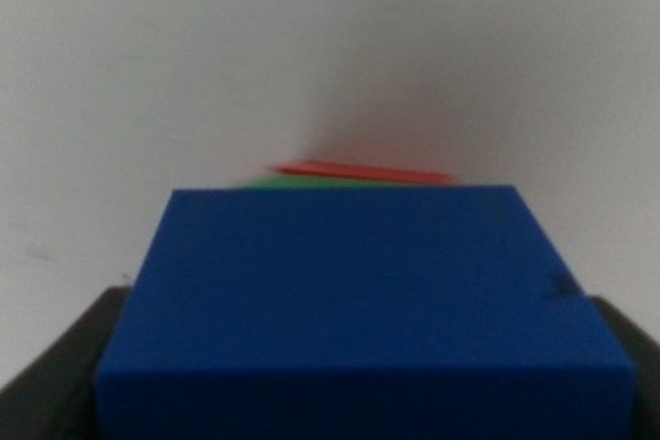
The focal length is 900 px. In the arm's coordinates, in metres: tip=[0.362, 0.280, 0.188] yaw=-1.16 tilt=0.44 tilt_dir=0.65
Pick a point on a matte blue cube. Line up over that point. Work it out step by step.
Matte blue cube: at (366, 346)
Going straight down, the gripper lands at: (339, 377)
Error right in the image: about 0.004 m
Error up in the image: about 0.004 m
Image right, in the arm's axes = (cos(yaw), sin(yaw)) = (cos(-1.16), sin(-1.16)) = (0.399, -0.917)
Image up, in the arm's axes = (-sin(yaw), cos(yaw)) = (0.917, 0.399)
Move = error right * image right + error up * image up = 0.004 * (0.399, -0.917) + 0.004 * (0.917, 0.399) = (0.005, -0.002) m
Goal = tip + move = (0.362, 0.280) + (0.005, -0.002) = (0.367, 0.278) m
Distance to move = sqrt(0.005^2 + (-0.002)^2) = 0.005 m
Already lined up (within 0.02 m)? 0.005 < 0.02, so yes
